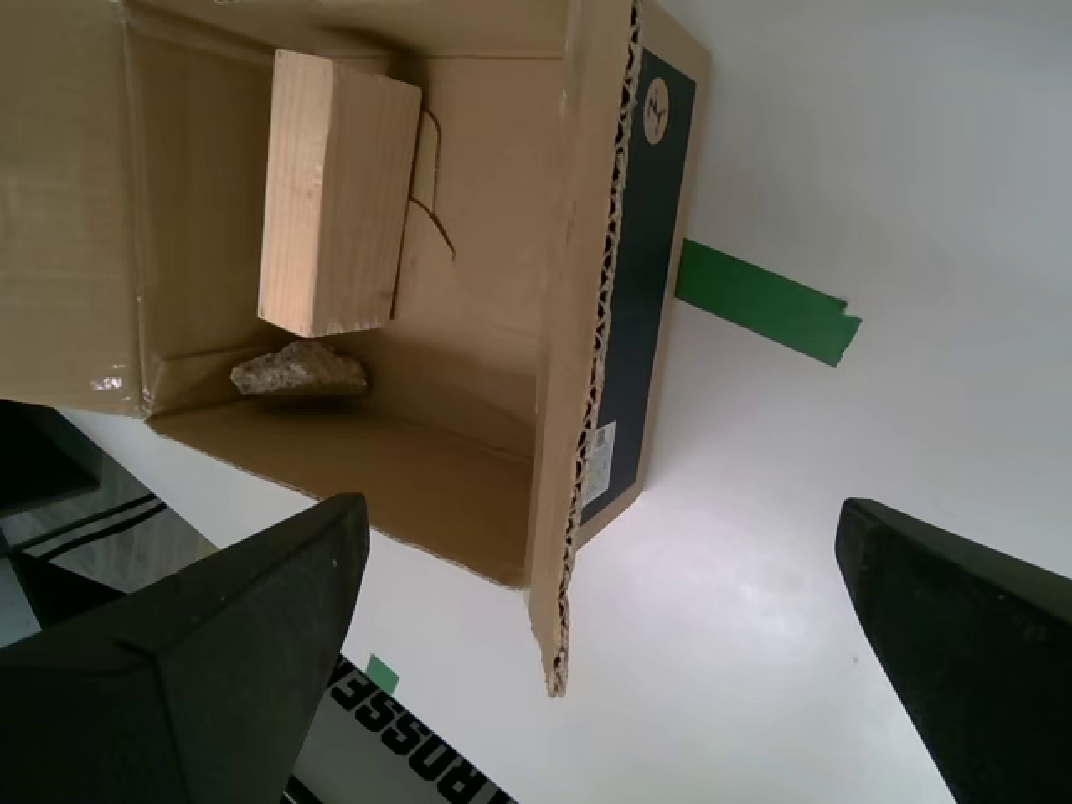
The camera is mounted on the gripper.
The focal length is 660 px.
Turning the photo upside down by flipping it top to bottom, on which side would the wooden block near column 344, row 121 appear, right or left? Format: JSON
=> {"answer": "left"}
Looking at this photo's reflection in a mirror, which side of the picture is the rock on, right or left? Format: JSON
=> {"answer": "right"}
